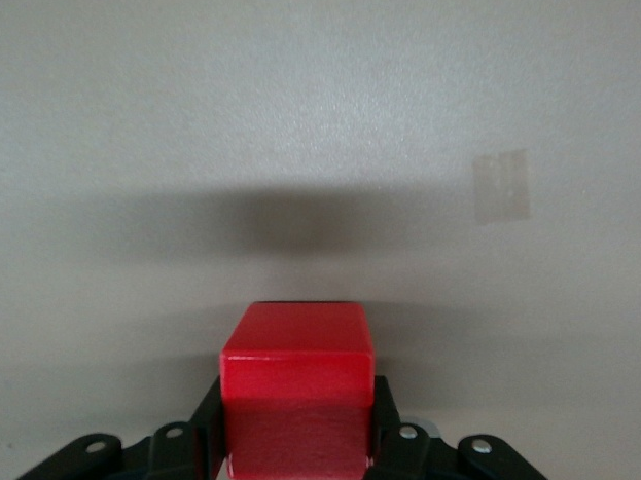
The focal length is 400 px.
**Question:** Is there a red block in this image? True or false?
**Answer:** True

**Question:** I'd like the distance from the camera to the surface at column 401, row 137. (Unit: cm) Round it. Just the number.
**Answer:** 15

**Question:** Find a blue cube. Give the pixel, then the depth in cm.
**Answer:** Not found

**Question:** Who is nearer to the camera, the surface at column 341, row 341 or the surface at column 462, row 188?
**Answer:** surface at column 341, row 341

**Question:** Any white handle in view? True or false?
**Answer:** False

